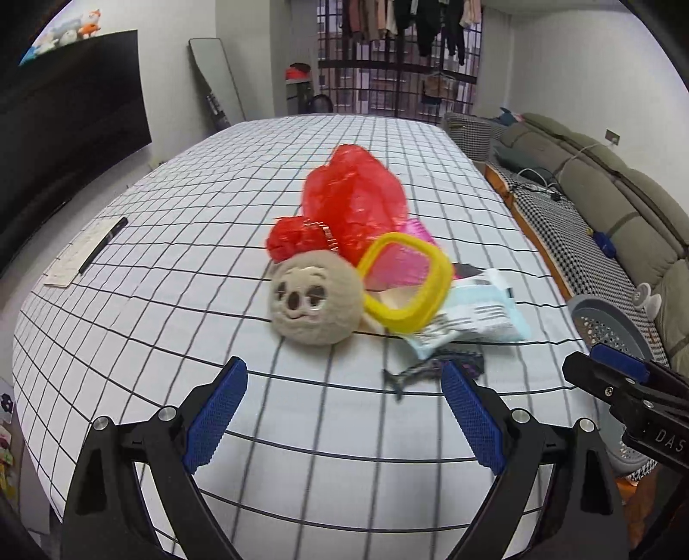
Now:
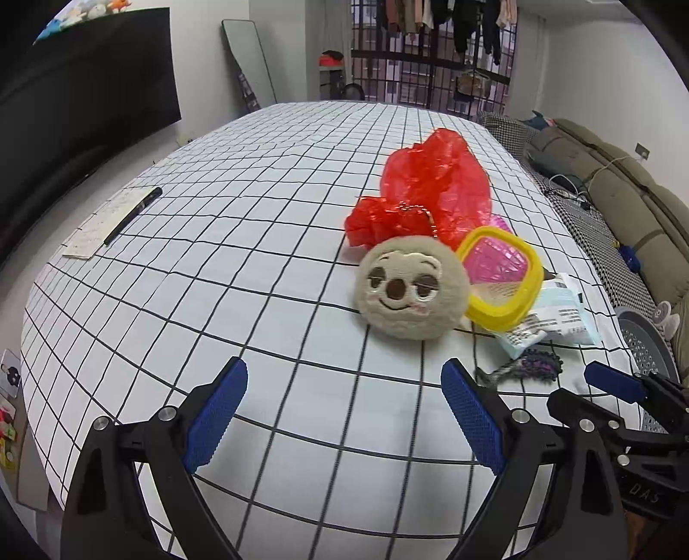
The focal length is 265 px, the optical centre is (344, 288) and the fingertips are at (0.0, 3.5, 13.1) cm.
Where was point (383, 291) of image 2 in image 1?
[285, 303]
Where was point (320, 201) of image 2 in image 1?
[258, 222]
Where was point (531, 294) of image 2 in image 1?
[436, 295]
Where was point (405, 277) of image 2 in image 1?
[300, 289]
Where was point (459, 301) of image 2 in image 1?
[345, 308]
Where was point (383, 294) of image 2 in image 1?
[285, 305]
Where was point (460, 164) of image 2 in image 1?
[364, 176]
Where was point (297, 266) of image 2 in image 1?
[230, 284]
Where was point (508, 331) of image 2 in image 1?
[417, 332]
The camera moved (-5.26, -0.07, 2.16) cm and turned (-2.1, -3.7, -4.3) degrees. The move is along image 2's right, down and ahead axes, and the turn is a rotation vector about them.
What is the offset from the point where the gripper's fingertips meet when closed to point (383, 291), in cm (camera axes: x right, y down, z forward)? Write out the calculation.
Match in image 1: (285, 303)
Lens distortion: small
With the camera's turn undone = (285, 303) rotated by (2.1, 3.7, 4.3) degrees = (302, 289)
Disparity in x = 302 − 383 = -81 px
Pixels from centre = 302 − 344 = -42 px
Depth = (focal length × move right − pixels from centre × move ahead) ÷ disparity = (265 × (-5.26) − (-42) × 2.16) ÷ (-81) = (-1393.9 − (-90.72)) ÷ (-81) = -1303.18 ÷ (-81) = 16.1 cm
Right of the camera = (x − centre x) × depth ÷ focal length = (383 − 344) × 16.1 ÷ 265 = 2.4 cm
Down from the camera = (y − centre y) × depth ÷ focal length = (291 − 288) × 16.1 ÷ 265 = 0.2 cm
Offset = (right, down, depth) − fingertips = (2.4, 0.2, 16.1) − (0.0, 3.5, 13.1) = (2.4, -3.3, 3.0) cm
Between the fingers? no
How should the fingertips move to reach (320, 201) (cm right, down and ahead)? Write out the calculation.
Match in image 1: (258, 222)
Lens distortion: too large to triangulate
Depth by eye ≈ 29.2 cm
Right of the camera ≈ -2.8 cm
Down from the camera ≈ -10.0 cm
Offset = (right, down, depth) − fingertips = (-2.8, -10.0, 29.2) − (0.0, 3.5, 13.1) = (-2.8, -13.5, 16.1) cm
Between the fingers? no
